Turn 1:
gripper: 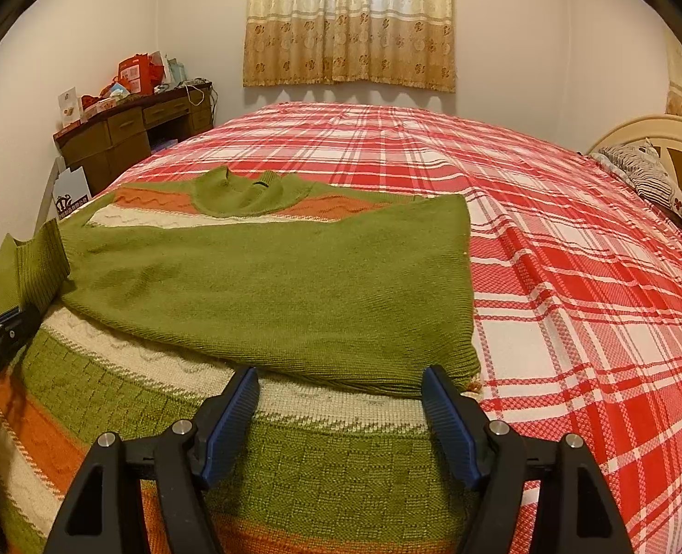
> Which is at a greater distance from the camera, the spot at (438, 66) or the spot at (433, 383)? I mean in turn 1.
the spot at (438, 66)
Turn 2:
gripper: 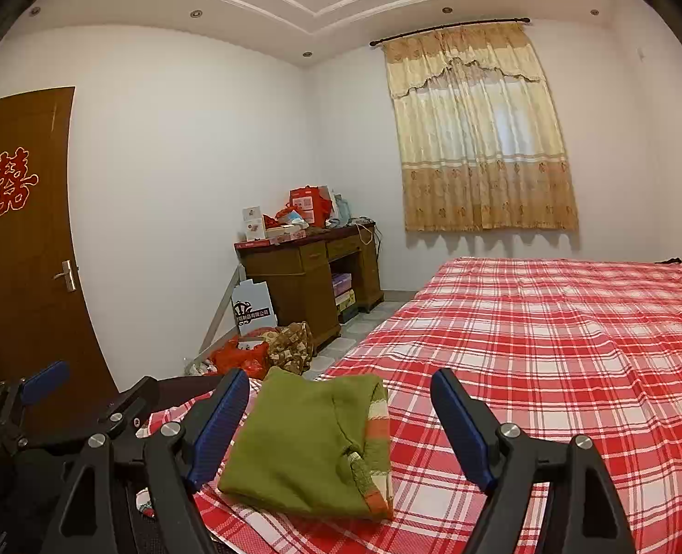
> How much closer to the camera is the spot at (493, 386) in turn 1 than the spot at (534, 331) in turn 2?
44 centimeters
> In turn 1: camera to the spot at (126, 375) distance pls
10 centimeters
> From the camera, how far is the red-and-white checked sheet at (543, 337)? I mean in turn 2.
51 centimeters
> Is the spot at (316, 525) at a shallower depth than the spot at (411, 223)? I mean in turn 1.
yes
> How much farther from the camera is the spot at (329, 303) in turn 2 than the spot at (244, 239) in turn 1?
167 centimeters
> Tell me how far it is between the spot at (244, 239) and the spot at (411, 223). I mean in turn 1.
11 centimeters
